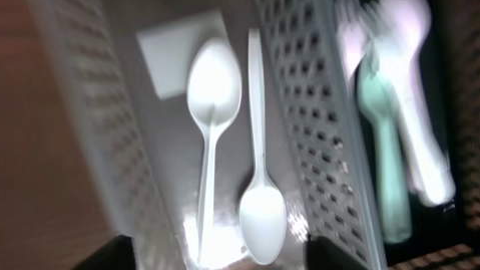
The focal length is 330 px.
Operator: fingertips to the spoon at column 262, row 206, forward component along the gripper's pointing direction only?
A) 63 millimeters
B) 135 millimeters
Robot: B
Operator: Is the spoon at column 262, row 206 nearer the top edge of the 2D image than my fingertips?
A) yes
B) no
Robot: A
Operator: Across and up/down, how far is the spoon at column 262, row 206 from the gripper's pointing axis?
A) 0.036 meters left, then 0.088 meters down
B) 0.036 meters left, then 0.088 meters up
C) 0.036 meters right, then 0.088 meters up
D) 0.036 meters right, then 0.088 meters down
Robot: D
